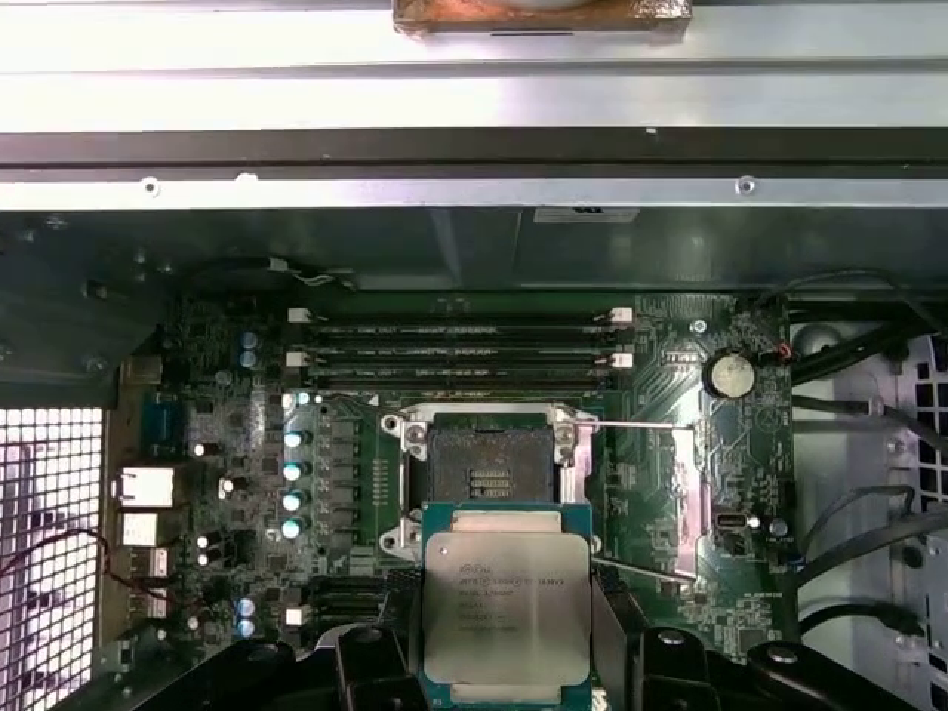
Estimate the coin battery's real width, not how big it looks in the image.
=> 0.024 m
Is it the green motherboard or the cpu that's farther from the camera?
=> The green motherboard
